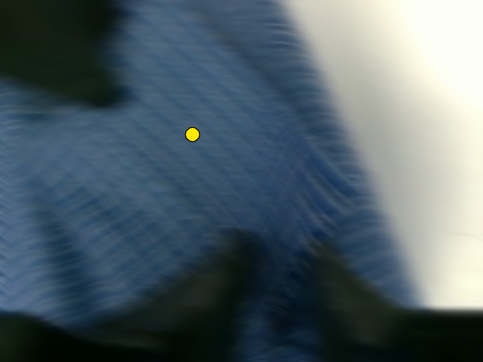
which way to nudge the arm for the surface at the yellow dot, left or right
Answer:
Left.
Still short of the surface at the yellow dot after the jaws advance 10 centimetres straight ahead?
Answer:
No.
